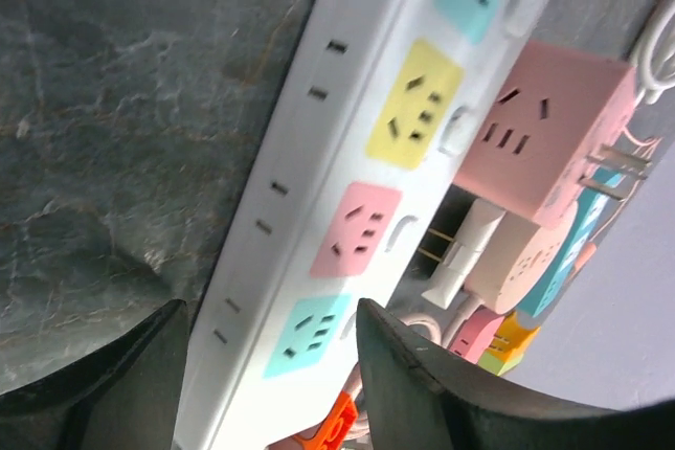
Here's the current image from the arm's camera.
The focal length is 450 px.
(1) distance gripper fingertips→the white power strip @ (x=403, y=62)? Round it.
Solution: 3 inches
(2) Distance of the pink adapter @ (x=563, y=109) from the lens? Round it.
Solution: 6 inches
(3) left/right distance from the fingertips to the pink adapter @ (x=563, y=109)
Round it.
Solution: right by 4 inches
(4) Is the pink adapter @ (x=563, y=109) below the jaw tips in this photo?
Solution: no
